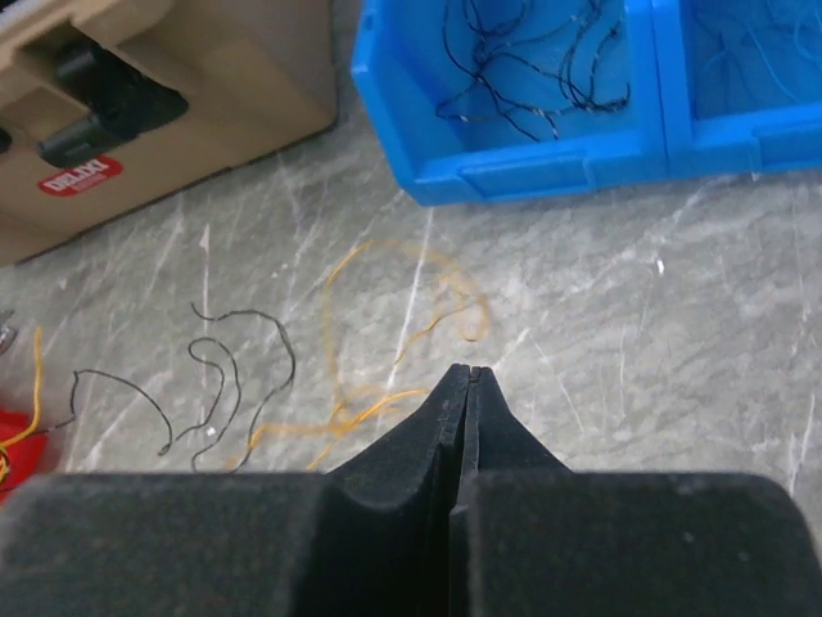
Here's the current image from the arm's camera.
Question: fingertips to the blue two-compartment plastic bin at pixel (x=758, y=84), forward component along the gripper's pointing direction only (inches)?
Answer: About 8.8 inches

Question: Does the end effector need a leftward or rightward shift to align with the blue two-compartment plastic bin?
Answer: Right

